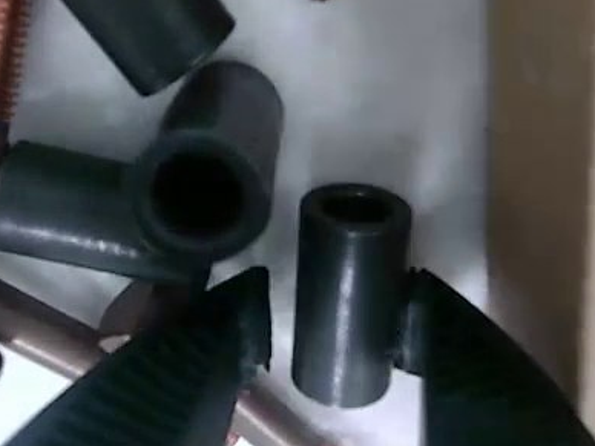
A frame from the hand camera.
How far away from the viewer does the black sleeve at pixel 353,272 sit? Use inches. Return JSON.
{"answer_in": 4}

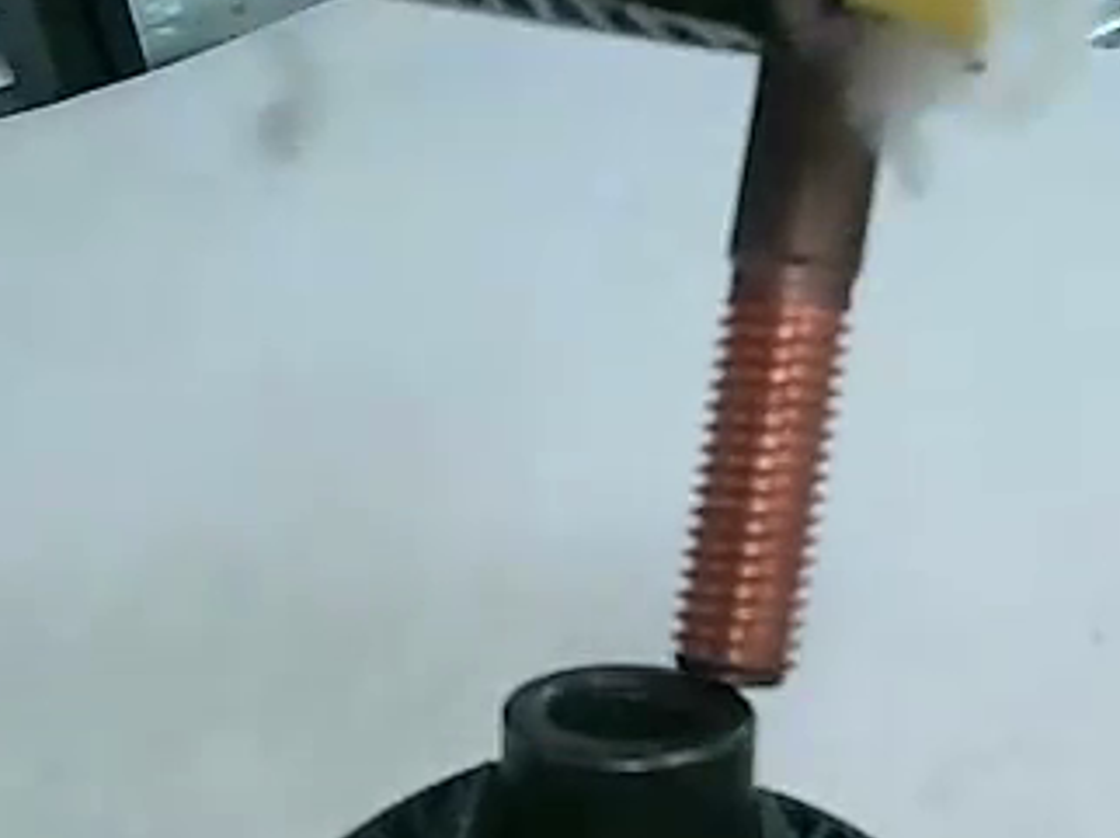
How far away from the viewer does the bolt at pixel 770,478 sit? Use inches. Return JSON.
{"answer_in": 5}

